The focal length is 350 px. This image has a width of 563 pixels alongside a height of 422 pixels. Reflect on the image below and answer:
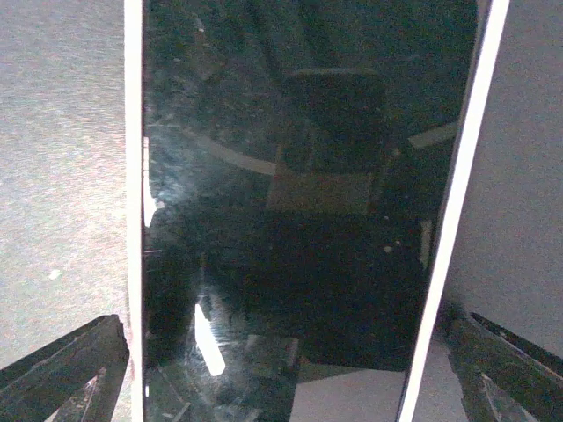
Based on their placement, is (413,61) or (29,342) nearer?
(413,61)

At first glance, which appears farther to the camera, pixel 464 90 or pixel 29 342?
pixel 29 342

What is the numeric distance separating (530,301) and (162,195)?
103 millimetres

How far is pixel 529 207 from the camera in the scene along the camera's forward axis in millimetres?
86

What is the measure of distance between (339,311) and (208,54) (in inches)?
2.92

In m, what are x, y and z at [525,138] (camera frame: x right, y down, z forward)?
(0.060, -0.018, 0.082)

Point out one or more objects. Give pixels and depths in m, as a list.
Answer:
- dark screen [300,202]: 0.088 m

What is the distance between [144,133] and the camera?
3.37 inches

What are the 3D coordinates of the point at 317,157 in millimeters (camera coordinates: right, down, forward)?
(10, -13, 85)

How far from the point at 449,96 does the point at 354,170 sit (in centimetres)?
2.8

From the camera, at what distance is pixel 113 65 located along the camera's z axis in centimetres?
8.4

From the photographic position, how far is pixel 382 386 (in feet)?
0.34

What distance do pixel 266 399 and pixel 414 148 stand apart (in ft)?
0.28

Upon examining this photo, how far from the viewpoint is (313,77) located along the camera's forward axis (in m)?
0.08

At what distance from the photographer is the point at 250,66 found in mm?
81

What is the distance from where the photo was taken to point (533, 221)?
8.7 centimetres

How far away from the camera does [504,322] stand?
9.4 centimetres
